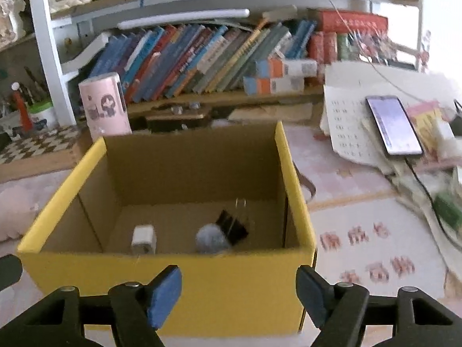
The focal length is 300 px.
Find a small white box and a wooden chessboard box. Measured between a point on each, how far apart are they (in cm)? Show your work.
Small white box: pixel (143, 238), depth ≈ 33.1 cm
Wooden chessboard box: pixel (40, 154), depth ≈ 51.6 cm
Difference in the image plane ≈ 33.4 cm
Depth difference = 51.6 - 33.1 = 18.5 cm
Total distance = sqrt(difference in the image plane^2 + depth difference^2) = sqrt(33.4^2 + 18.5^2) = 38.2 cm
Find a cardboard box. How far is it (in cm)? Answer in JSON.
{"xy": [174, 183], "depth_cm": 39.9}
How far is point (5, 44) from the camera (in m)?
0.464
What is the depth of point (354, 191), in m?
0.420
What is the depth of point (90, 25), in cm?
71.3
